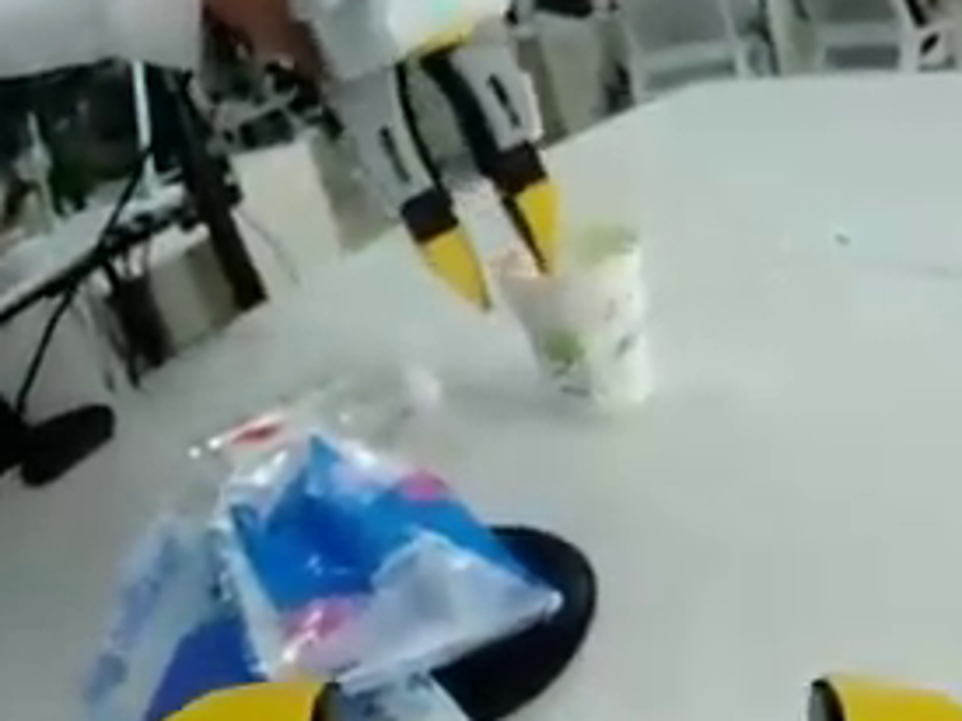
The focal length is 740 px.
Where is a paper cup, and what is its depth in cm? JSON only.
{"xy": [582, 320], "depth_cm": 34.4}
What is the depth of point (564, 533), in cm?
30.1
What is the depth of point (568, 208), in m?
0.704
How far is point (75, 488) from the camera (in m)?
0.464
